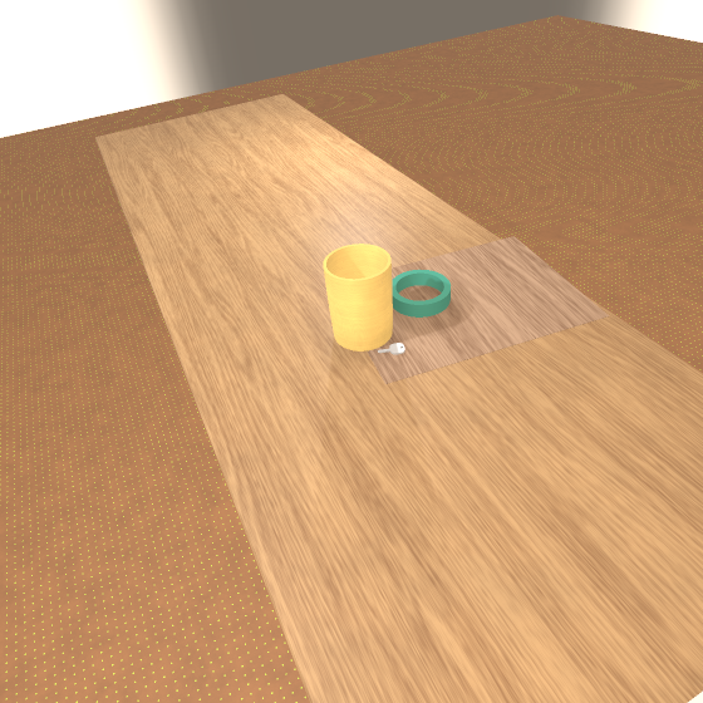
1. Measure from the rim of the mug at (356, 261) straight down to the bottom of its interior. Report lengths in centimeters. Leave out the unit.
12.2
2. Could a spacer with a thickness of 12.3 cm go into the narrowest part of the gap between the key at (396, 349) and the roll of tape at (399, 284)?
nope
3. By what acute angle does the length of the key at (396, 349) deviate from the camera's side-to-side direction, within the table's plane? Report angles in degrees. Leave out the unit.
7
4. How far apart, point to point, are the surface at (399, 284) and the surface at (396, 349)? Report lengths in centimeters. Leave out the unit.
14.7
